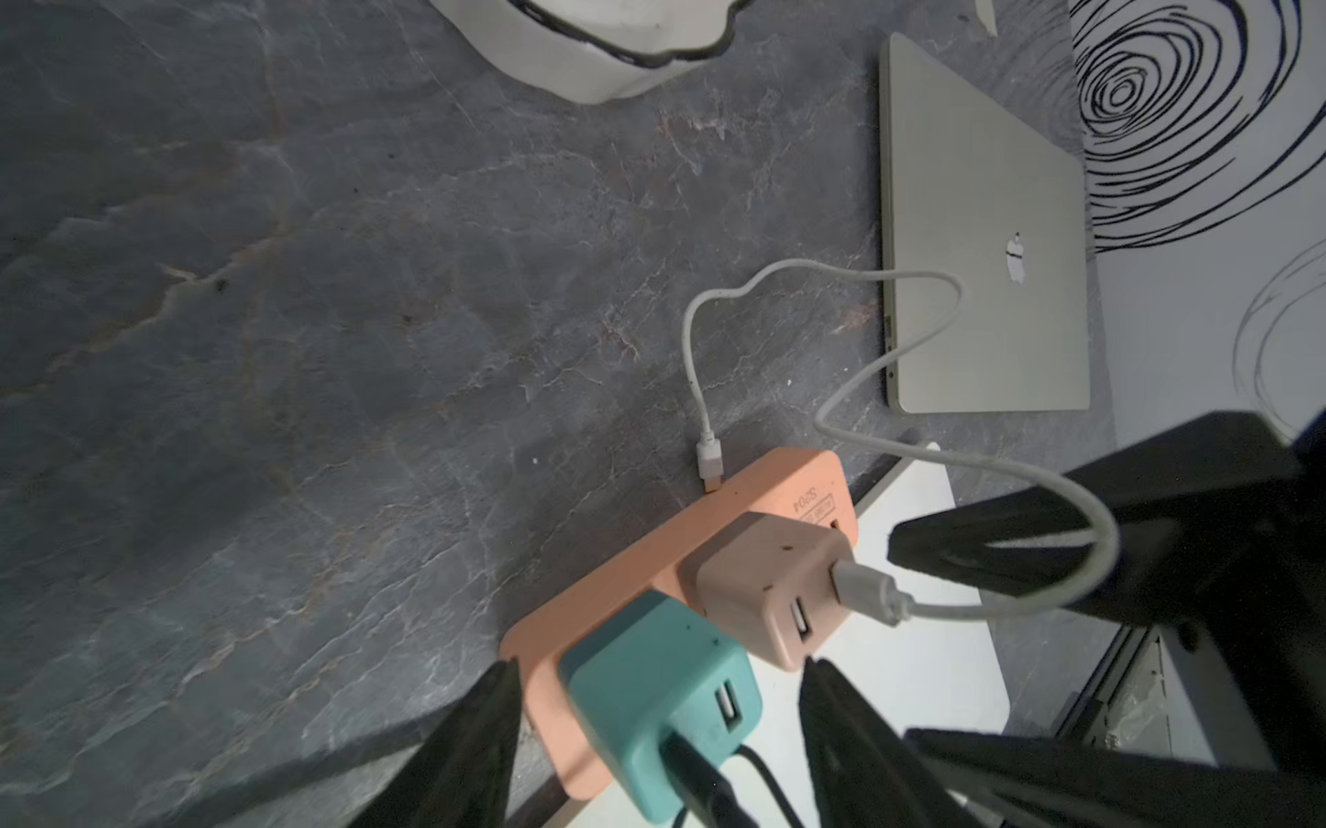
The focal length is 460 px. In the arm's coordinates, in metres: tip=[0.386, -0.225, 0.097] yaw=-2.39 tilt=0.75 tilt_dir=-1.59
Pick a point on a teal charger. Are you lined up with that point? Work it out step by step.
Teal charger: pixel (646, 709)
Going straight down, the gripper lands at: (528, 577)
Gap right in the image ≈ 0.007 m
Gap up in the image ≈ -0.015 m
Image right, in the arm's axes = (cos(yaw), sin(yaw)) = (cos(-2.39), sin(-2.39)) = (-0.731, -0.683)
Image up, in the arm's axes = (-sin(yaw), cos(yaw)) = (0.683, -0.731)
Move = gap right × image right + gap up × image up = 0.007 × (-0.731, -0.683) + (-0.015) × (0.683, -0.731) = (-0.015, 0.006) m
Target = tip + move = (0.386, -0.225) + (-0.015, 0.006) = (0.371, -0.219) m
Length of the move = √((-0.015)² + 0.006²) = 0.016 m
Lined up (within 0.02 m)? 0.016 < 0.02, so yes
